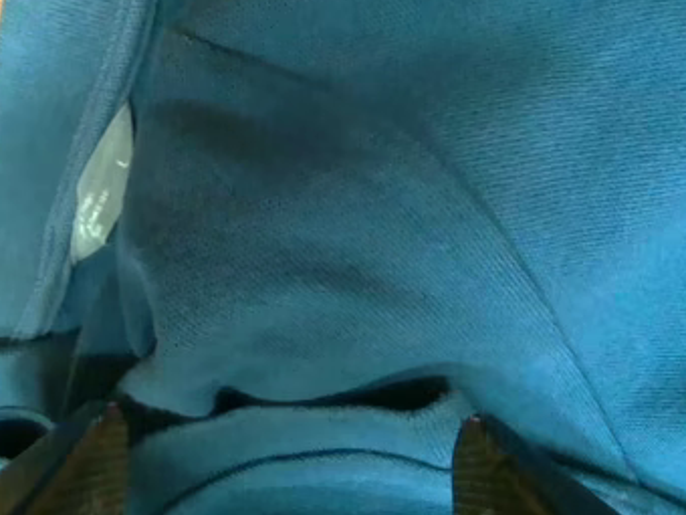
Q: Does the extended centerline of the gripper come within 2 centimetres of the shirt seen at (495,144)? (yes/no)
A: no
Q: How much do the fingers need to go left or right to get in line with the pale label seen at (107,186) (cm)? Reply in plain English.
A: The off-center distance of the pale label seen at (107,186) from the gripper centerline is 5.1 centimetres left.
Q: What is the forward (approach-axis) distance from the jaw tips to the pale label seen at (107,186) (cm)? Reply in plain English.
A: In the gripper's forward direction, the gap from the tips to the pale label seen at (107,186) measures 9.4 centimetres.
